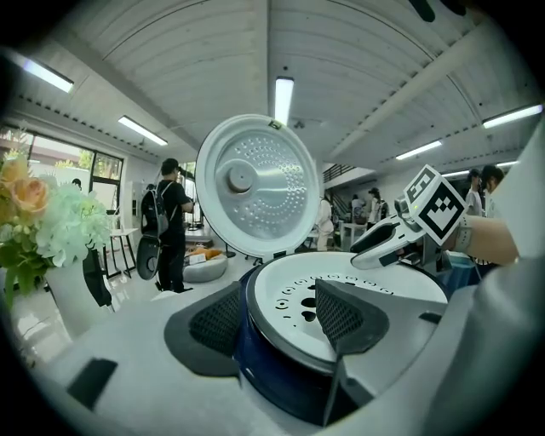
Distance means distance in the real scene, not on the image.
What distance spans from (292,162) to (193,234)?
14.424 feet

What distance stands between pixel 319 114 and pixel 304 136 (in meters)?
0.839

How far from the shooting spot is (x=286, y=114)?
1.600 m

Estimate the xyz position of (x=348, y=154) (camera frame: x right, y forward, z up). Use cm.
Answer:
(216.1, 340.8, 193.4)

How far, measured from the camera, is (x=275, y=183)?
236 mm

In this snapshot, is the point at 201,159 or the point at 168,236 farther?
the point at 168,236

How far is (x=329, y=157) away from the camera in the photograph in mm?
3538

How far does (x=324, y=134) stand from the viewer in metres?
2.636

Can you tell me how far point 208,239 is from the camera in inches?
135.23

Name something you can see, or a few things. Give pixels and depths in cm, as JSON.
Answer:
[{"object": "tray", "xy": [375, 285], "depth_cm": 16.6}]

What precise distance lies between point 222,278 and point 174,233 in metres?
1.084

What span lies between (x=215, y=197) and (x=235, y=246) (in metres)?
0.073

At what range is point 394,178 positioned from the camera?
3.898 meters

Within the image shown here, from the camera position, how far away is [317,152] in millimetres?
3494

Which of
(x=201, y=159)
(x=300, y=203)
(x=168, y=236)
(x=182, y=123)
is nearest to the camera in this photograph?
(x=201, y=159)

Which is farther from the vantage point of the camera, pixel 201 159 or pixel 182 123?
pixel 182 123

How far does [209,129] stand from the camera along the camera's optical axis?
2.278m

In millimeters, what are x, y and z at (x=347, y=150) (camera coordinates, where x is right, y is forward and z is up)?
(1971, 3167, 1929)
